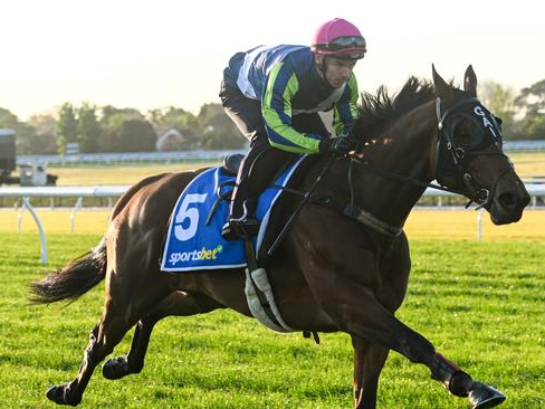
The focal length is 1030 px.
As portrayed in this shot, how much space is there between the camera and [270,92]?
4293mm

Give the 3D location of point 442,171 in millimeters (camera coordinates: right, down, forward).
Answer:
(651, -126, 3952)

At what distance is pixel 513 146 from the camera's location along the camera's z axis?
58.8m

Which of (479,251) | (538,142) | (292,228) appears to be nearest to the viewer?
(292,228)

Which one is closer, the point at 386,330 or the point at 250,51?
the point at 386,330

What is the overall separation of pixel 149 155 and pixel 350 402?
52.4 meters

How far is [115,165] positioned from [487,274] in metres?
47.9

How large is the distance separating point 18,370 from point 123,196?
4.11 ft

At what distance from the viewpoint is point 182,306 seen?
526cm

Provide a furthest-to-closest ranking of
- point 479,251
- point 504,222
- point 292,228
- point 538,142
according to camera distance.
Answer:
point 538,142, point 479,251, point 292,228, point 504,222

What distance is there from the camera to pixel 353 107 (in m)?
4.51

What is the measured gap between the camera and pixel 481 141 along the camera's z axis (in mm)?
3803

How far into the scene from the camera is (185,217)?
15.8ft

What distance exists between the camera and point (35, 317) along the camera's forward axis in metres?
7.88

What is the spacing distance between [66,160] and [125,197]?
54.3 metres

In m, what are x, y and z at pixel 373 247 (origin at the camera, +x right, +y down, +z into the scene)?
(0.40, 0.17, 4.06)

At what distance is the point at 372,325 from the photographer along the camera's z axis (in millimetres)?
3844

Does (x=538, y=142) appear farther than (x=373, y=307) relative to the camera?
Yes

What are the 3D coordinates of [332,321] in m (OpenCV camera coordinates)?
(0.23, 0.46, 4.04)

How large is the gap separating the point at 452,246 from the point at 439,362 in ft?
32.4

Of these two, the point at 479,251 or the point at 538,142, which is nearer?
the point at 479,251

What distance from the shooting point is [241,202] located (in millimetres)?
4456

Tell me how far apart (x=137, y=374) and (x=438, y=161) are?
2473mm
